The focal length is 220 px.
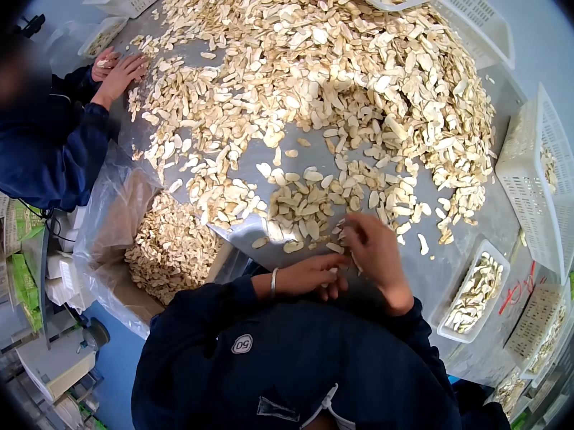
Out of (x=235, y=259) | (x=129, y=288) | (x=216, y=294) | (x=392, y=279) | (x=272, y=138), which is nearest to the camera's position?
(x=392, y=279)

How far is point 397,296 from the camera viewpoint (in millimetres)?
303

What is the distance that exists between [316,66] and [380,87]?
0.400 ft

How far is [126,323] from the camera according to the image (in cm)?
47.9

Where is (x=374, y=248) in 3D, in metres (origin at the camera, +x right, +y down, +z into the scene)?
(0.134, 0.052, 0.318)

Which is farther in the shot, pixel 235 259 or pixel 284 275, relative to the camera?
pixel 235 259

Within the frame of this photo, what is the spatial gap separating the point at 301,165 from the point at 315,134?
69 mm

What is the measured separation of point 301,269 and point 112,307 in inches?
25.23

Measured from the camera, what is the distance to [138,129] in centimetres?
41.7

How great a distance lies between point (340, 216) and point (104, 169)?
26.12 inches

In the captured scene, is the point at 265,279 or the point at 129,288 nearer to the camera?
the point at 265,279

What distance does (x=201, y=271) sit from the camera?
755 millimetres

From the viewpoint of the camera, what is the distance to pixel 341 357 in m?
0.196

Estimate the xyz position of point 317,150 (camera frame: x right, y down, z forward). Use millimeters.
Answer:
(58, -124, 409)

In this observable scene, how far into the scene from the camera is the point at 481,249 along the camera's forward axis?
0.405m

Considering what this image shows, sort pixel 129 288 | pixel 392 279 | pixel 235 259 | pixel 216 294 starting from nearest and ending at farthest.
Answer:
pixel 392 279 < pixel 216 294 < pixel 235 259 < pixel 129 288

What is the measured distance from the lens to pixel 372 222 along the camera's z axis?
12.86 inches

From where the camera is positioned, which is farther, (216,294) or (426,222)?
(426,222)

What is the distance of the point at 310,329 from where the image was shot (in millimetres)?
237

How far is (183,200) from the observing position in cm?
41.9

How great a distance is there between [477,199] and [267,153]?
1.719ft

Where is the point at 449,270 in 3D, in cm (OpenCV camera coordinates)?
(39.2, 13.6, 41.2)

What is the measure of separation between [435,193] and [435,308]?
288 mm
